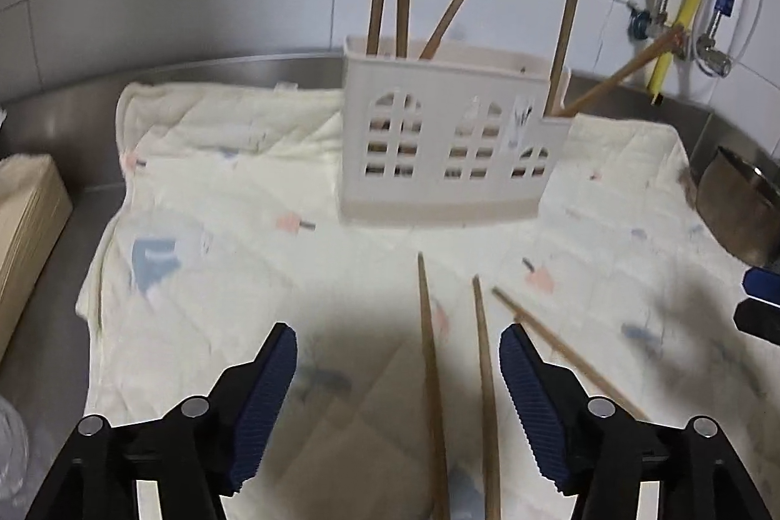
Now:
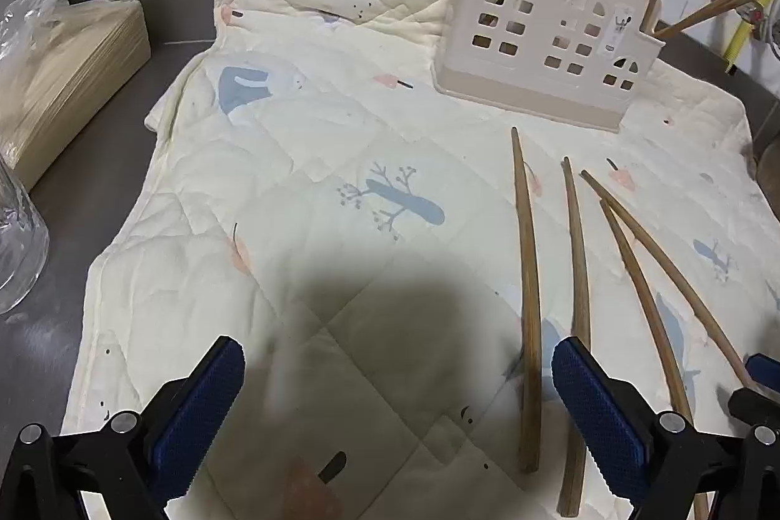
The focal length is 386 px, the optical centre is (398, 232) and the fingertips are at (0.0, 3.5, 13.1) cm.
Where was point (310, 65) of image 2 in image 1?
[215, 218]
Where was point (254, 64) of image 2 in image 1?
[161, 231]
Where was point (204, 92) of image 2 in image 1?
[121, 273]
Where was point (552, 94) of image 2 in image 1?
[458, 201]
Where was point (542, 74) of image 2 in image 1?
[444, 186]
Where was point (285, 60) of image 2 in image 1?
[191, 217]
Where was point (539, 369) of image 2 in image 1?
[447, 516]
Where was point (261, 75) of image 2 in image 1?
[169, 244]
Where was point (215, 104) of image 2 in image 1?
[133, 285]
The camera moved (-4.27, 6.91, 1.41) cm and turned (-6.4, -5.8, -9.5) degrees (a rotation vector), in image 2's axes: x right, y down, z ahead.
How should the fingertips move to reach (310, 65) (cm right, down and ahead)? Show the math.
Match in image 1: (215, 218)
Lens distortion: too large to triangulate
Estimated depth ≈ 29.0 cm
Right of the camera ≈ -7.2 cm
Down from the camera ≈ -13.7 cm
From the fingertips = (right, down, depth) − fingertips = (-7.2, -13.7, 29.0) − (0.0, 3.5, 13.1) = (-7.2, -17.2, 15.9) cm
If I closed now, would that point be between the fingertips? no
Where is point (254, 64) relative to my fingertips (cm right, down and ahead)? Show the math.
Match in image 1: (161, 231)
Lens distortion: too large to triangulate
Estimated depth ≈ 26.7 cm
Right of the camera ≈ -11.3 cm
Down from the camera ≈ -13.1 cm
From the fingertips = (right, down, depth) − fingertips = (-11.3, -13.1, 26.7) − (0.0, 3.5, 13.1) = (-11.3, -16.6, 13.6) cm
If I closed now, would that point be between the fingertips? no
